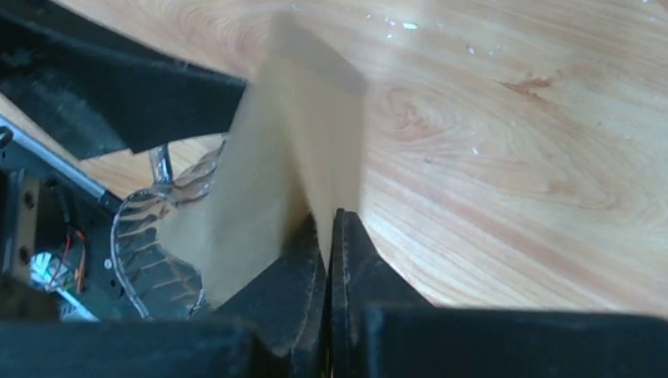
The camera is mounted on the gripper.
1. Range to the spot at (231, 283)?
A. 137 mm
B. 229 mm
A
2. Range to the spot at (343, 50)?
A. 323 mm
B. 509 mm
A
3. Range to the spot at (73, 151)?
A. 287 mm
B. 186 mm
B
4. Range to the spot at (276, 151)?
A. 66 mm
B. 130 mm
B
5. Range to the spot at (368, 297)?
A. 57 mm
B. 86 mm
B
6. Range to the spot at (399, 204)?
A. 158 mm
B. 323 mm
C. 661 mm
B
